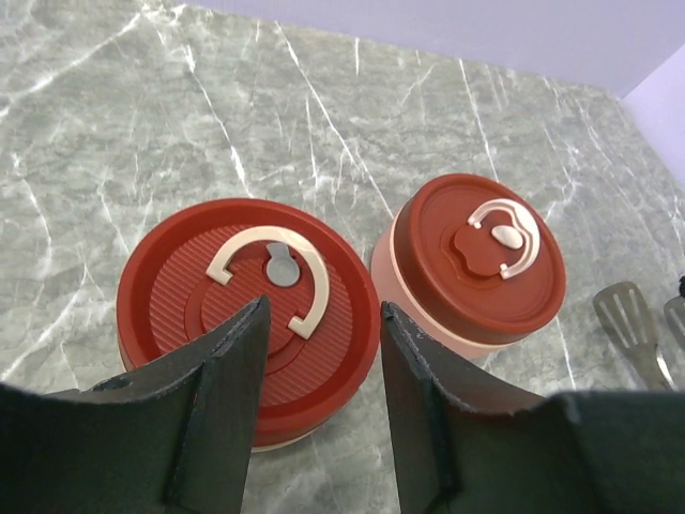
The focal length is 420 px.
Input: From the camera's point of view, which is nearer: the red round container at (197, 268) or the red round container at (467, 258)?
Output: The red round container at (197, 268) is nearer the lens.
